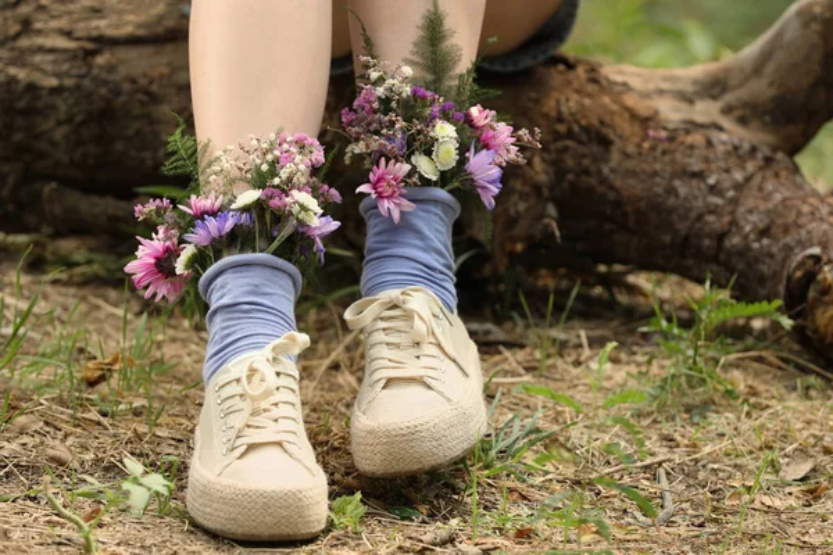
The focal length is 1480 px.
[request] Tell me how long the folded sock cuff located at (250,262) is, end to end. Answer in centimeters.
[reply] 7.7 cm
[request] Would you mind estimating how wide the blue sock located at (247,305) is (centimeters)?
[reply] 8.5 cm
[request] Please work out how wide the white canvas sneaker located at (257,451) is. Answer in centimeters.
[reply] 8.8 cm
